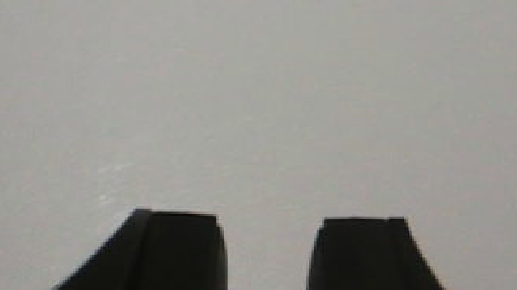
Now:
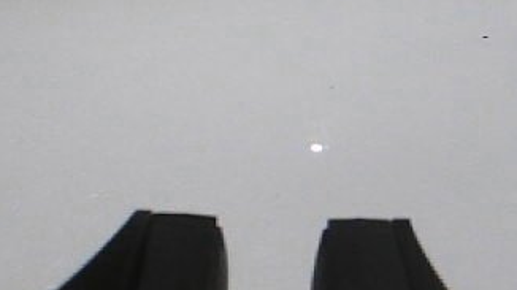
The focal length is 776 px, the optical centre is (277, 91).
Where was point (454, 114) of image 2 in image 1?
[414, 8]
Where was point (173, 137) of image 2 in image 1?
[77, 57]
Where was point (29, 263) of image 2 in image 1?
out of view
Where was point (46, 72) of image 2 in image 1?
out of view
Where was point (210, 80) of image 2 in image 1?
out of view
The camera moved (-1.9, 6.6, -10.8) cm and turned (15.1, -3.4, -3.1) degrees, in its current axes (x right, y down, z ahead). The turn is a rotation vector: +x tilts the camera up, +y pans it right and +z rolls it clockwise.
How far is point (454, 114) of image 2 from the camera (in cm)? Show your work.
In image 1: (414, 8)
Lens distortion: small
Without the rotation = (414, 8) rotated by (-15.1, 3.4, 3.1) degrees = (462, 223)
Disparity in y = 223 - 114 = 109 px
Pixels from centre = 223 - 91 = 132 px
Depth = (focal length * move down - pixels from centre * move ahead) / disparity = (776 * 6.6 - 132 * (-10.8)) / 109 = (5121.6 - (-1425.6)) / 109 = 6547.2 / 109 = 60.1 cm
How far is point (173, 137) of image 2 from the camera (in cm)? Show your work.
In image 1: (77, 57)
Lens distortion: small
Without the rotation = (77, 57) rotated by (-15.1, 3.4, 3.1) degrees = (118, 254)
Disparity in y = 254 - 137 = 117 px
Pixels from centre = 254 - 91 = 163 px
Depth = (focal length * move down - pixels from centre * move ahead) / disparity = (776 * 6.6 - 163 * (-10.8)) / 117 = (5121.6 - (-1760.4)) / 117 = 6882 / 117 = 58.8 cm
